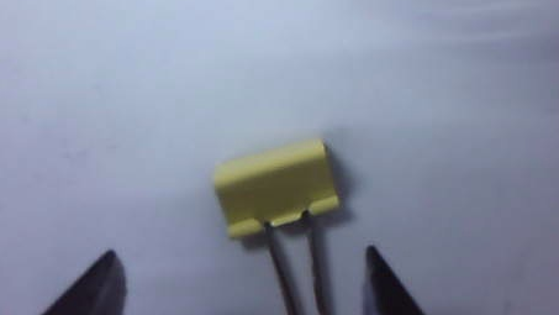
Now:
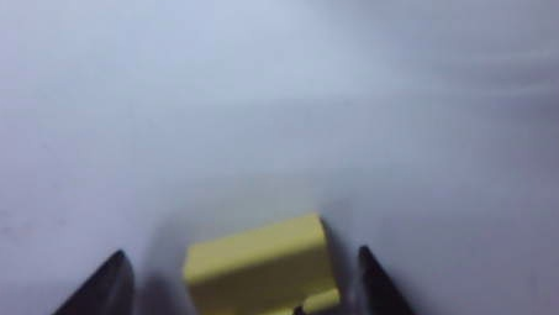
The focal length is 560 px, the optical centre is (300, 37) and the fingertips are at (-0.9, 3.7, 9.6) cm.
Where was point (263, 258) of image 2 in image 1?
[275, 167]
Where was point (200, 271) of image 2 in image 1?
[226, 177]
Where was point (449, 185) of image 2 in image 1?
[432, 115]
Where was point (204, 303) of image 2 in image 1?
[229, 205]
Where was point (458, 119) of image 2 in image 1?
[440, 61]
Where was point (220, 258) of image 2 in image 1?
[241, 168]
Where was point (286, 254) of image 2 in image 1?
[294, 164]
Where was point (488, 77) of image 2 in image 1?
[465, 26]
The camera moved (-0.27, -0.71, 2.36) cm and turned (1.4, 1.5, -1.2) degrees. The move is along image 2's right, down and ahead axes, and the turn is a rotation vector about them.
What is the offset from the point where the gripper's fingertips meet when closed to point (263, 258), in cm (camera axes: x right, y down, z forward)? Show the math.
Same point in image 1: (275, 167)
Lens distortion: small
With the camera's turn undone = (275, 167) rotated by (-1.4, -1.5, 1.2) degrees = (257, 181)
Parallax in y = 181 - 258 = -77 px
Pixels from centre = 181 - 37 = 144 px
Depth = (focal length × move down - pixels from centre × move ahead) / parallax = (560 × (-0.71) - 144 × 2.36) / (-77) = (-397.6 - 339.84) / (-77) = -737.44 / (-77) = 9.6 cm
Right of the camera = (x - centre x) × depth / focal length = (263 - 300) × 9.6 / 560 = -0.6 cm
Down from the camera = (y - centre y) × depth / focal length = (258 - 37) × 9.6 / 560 = 3.8 cm
From the fingertips = (right, down, depth) - fingertips = (-0.6, 3.8, 9.6) - (-0.9, 3.7, 9.6) = (0.3, 0.1, 0.0) cm
Between the fingers? yes
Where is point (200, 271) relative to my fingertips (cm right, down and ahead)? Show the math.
Same point in image 1: (226, 177)
Lens distortion: small
With the camera's turn undone = (226, 177) rotated by (-1.4, -1.5, 1.2) degrees = (207, 190)
Parallax in y = 190 - 271 = -81 px
Pixels from centre = 190 - 37 = 153 px
Depth = (focal length × move down - pixels from centre × move ahead) / parallax = (560 × (-0.71) - 153 × 2.36) / (-81) = (-397.6 - 361.08) / (-81) = -758.68 / (-81) = 9.4 cm
Right of the camera = (x - centre x) × depth / focal length = (200 - 300) × 9.4 / 560 = -1.7 cm
Down from the camera = (y - centre y) × depth / focal length = (271 - 37) × 9.4 / 560 = 3.9 cm
From the fingertips = (right, down, depth) - fingertips = (-1.7, 3.9, 9.4) - (-0.9, 3.7, 9.6) = (-0.8, 0.2, -0.2) cm
Between the fingers? yes
